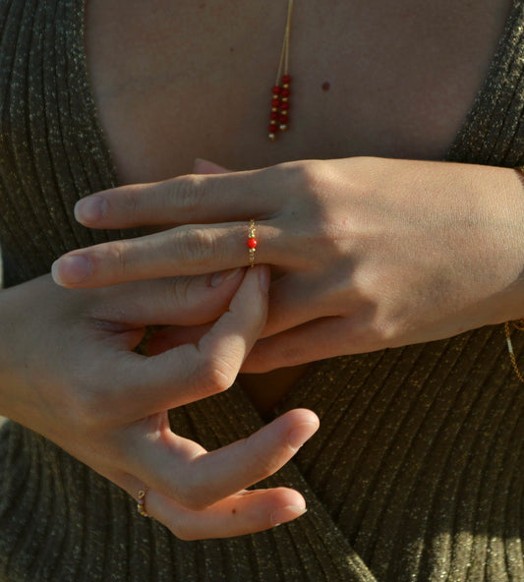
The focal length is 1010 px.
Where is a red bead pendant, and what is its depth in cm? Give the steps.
Location: (279, 107)
Endpoints: (273, 141), (285, 75)
Apparent size = √((285 - 273)² + (141 - 75)²) = 67 px
Real size ≈ 2.4 cm
Depth = focal length · real size / apparent size = 1010 · 2.4 / 67 = 36.2 cm
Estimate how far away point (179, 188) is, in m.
0.332
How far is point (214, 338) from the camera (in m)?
0.315
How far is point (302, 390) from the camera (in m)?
0.380
